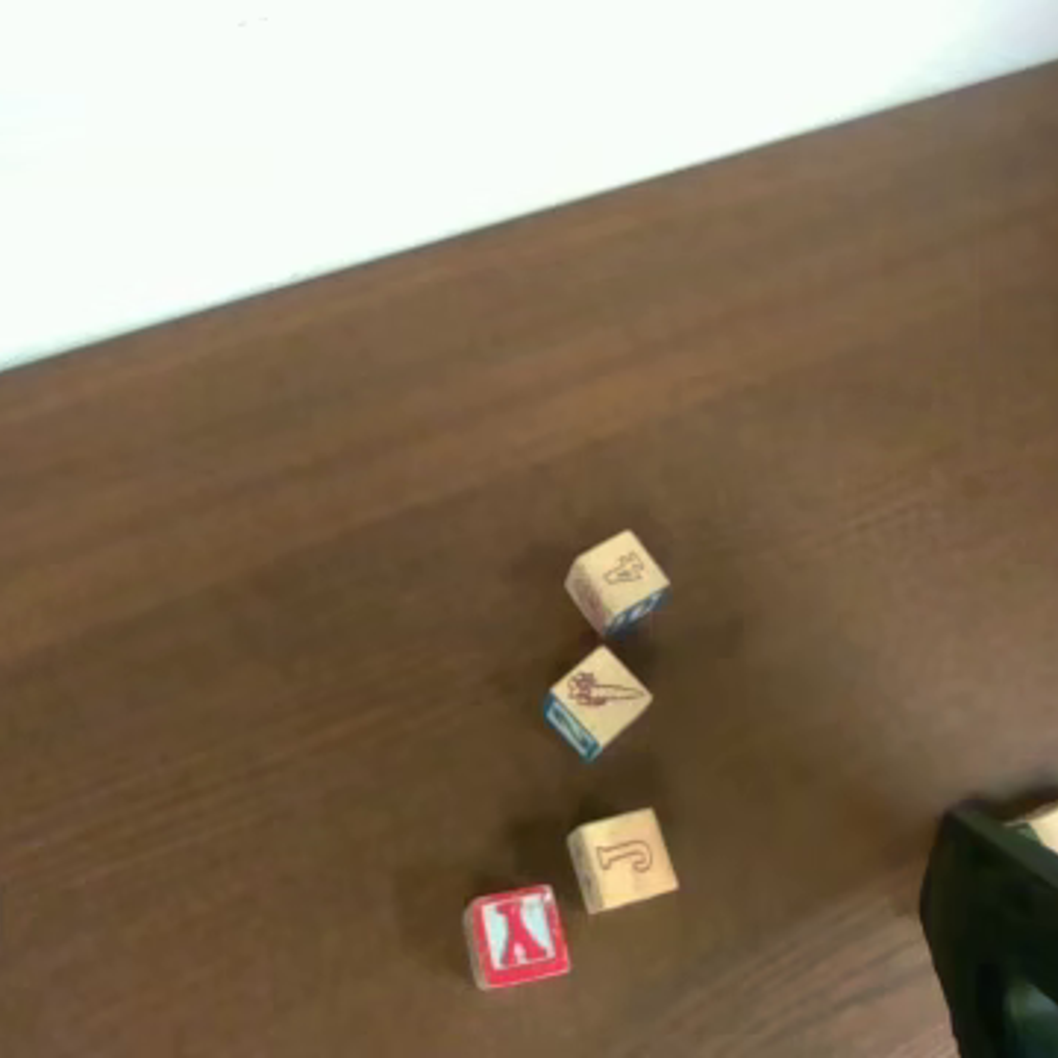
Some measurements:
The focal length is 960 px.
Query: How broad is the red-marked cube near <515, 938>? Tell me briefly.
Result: Best guess: 3.4 centimetres.
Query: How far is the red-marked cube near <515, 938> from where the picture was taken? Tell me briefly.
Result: Maybe 33.8 centimetres.
